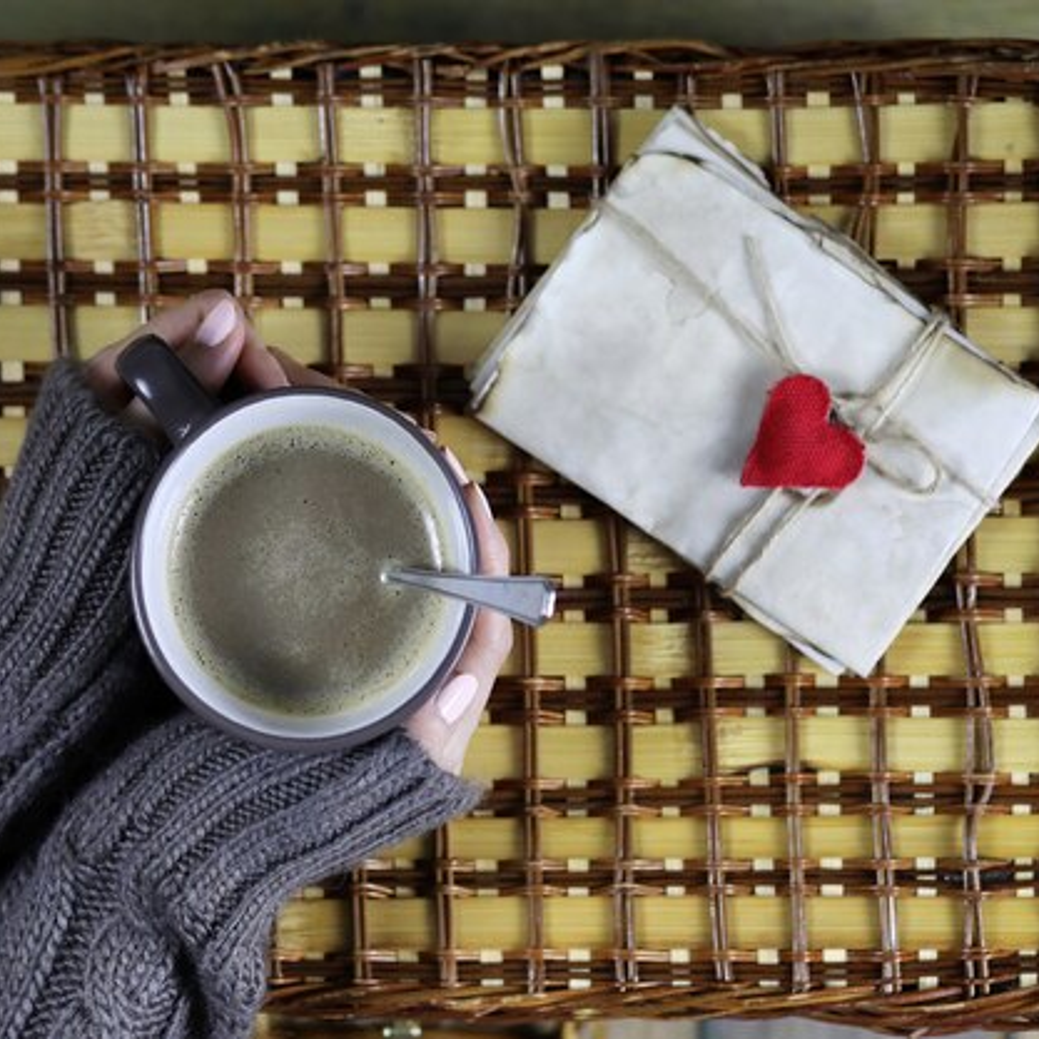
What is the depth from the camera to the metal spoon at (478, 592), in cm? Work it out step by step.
Edge pixels: (380, 581), (556, 594)
Physical size parallel to the image plane ≈ 6.3 cm
Size in the image = √((556 − 380)² + (594 − 581)²) = 176 px
Focal length ≈ 1510 px
Distance = focal length × physical size ÷ size in the image = 1510 × 6.3 ÷ 176 = 54.1 cm
